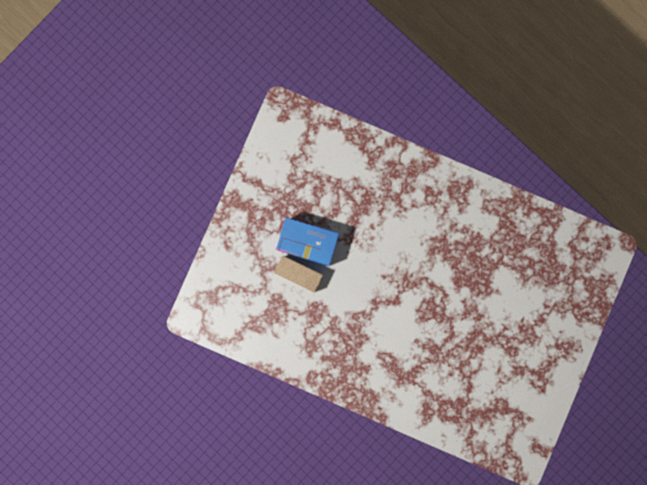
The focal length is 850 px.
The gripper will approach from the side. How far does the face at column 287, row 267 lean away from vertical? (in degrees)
around 90°
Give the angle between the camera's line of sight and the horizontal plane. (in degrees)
around 87°
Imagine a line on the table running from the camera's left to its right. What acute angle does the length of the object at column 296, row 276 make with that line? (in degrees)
around 26°
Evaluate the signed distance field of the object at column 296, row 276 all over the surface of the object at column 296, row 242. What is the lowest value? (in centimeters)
around 0.4 centimeters
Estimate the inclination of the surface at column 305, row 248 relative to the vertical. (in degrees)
around 90°
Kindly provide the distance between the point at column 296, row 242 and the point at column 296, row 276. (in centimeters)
around 4.0 centimeters
